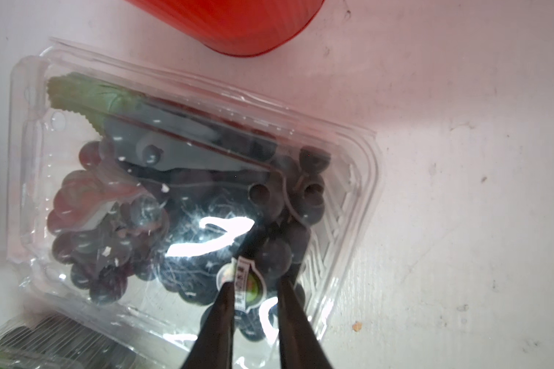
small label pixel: 242,283
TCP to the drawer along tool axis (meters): not in view
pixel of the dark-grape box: 146,182
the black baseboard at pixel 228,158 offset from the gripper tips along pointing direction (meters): not in this picture
